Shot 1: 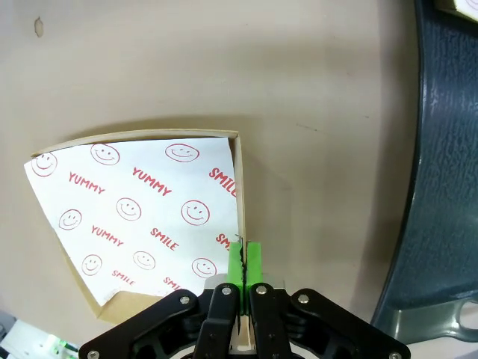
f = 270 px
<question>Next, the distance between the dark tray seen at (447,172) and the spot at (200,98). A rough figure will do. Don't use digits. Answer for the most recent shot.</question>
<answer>Fifteen centimetres</answer>
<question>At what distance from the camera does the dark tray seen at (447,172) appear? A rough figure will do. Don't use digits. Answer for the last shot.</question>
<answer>Thirteen centimetres</answer>
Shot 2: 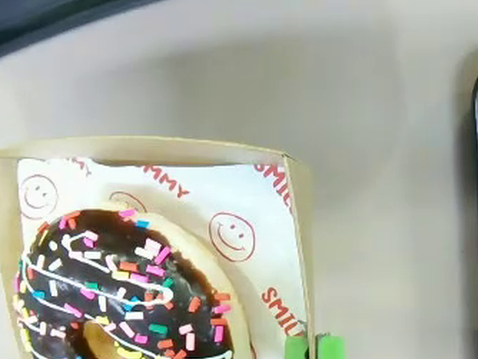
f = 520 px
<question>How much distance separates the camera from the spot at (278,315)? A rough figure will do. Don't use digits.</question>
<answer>Fifteen centimetres</answer>
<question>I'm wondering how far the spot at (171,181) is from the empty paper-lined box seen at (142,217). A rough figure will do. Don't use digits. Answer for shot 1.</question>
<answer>Four centimetres</answer>
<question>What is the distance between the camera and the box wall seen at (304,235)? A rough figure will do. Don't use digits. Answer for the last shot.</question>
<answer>Fourteen centimetres</answer>
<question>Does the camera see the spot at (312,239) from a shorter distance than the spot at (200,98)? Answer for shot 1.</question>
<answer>No</answer>
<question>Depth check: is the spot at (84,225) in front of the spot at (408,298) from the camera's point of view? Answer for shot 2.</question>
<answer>Yes</answer>
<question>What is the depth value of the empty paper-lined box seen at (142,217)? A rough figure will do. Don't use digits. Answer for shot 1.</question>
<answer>Sixteen centimetres</answer>
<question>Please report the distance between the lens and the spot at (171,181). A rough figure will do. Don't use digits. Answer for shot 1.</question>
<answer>Fifteen centimetres</answer>
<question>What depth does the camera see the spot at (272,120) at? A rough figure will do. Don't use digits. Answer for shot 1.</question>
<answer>Fourteen centimetres</answer>
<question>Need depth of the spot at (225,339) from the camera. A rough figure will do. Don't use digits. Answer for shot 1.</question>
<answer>Seven centimetres</answer>
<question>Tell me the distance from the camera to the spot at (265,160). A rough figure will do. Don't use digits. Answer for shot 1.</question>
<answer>Fifteen centimetres</answer>
